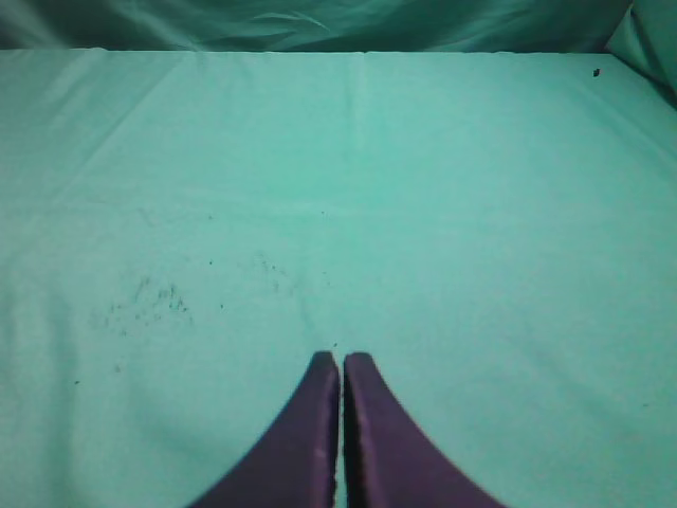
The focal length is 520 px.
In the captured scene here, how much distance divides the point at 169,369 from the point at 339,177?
0.203m

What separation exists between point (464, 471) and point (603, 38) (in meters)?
0.523

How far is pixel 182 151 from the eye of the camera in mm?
462

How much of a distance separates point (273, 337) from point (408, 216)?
13.6 centimetres

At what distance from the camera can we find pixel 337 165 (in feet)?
1.409

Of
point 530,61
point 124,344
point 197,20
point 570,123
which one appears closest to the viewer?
point 124,344

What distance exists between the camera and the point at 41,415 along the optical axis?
26.0 cm

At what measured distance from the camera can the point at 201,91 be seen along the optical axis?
1.843 feet

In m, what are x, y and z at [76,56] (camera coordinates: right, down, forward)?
(-0.336, -0.227, 0.666)

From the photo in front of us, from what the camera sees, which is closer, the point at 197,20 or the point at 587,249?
the point at 587,249

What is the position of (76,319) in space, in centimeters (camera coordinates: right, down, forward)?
(-15.7, 5.0, 31.2)

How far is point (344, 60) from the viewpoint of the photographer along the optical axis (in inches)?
23.89

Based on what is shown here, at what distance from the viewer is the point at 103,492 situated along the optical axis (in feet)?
0.752

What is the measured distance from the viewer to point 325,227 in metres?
0.367

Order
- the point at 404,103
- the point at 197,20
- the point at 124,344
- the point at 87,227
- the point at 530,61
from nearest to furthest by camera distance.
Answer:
the point at 124,344, the point at 87,227, the point at 404,103, the point at 530,61, the point at 197,20

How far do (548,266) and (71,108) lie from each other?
19.31 inches

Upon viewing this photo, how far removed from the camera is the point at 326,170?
42.5cm

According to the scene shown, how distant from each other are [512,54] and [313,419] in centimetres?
58.8

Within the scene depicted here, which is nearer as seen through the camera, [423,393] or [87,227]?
[423,393]

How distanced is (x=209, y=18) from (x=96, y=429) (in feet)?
1.768

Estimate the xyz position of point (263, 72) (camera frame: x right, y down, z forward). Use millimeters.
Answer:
(-88, -185, 593)

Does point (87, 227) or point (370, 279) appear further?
point (87, 227)

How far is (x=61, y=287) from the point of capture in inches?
13.14
